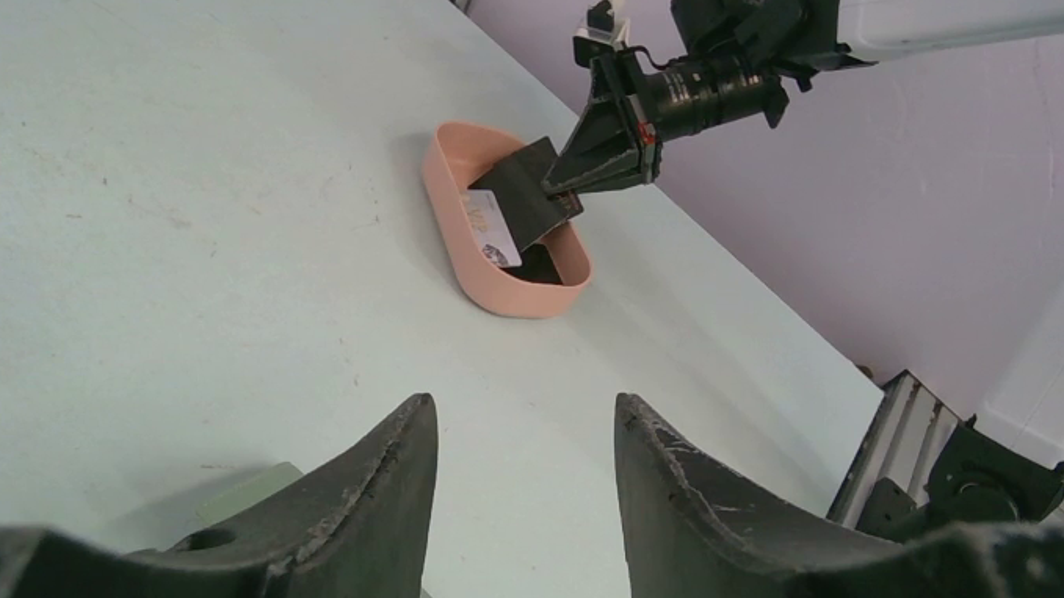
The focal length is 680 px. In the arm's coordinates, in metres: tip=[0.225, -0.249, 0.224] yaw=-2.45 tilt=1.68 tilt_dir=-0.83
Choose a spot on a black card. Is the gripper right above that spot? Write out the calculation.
Black card: pixel (535, 212)
Where the gripper would land: below the image
Error right in the image ≈ 0.091 m
Error up in the image ≈ 0.372 m
Image right, in the arm's axes = (cos(yaw), sin(yaw)) = (cos(-2.45), sin(-2.45)) = (-0.770, -0.638)
Image up, in the arm's axes = (-sin(yaw), cos(yaw)) = (0.638, -0.770)
Move = error right × image right + error up × image up = 0.091 × (-0.770, -0.638) + 0.372 × (0.638, -0.770) = (0.167, -0.344) m
New position = tip + move = (0.225, -0.249) + (0.167, -0.344) = (0.392, -0.593) m
Length of the move = √(0.167² + (-0.344)²) = 0.382 m
Lined up (within 0.02 m)? 0.382 ≥ 0.02, so no
